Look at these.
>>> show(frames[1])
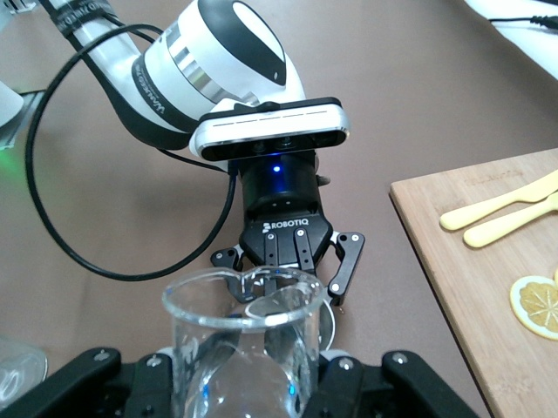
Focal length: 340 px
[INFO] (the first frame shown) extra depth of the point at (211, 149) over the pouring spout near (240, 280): 0.054 m
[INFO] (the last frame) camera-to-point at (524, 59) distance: 0.557 m
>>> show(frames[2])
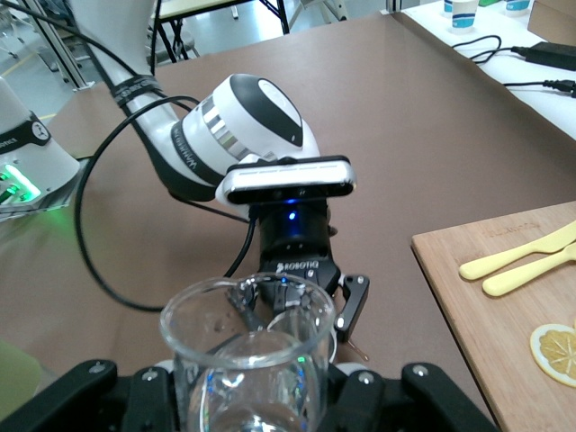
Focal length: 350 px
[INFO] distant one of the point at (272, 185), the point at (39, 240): the point at (39, 240)
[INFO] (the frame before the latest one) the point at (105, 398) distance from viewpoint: 0.096 m
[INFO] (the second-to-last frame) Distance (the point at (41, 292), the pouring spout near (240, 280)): 0.373 m
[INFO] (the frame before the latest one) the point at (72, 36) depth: 0.287 m
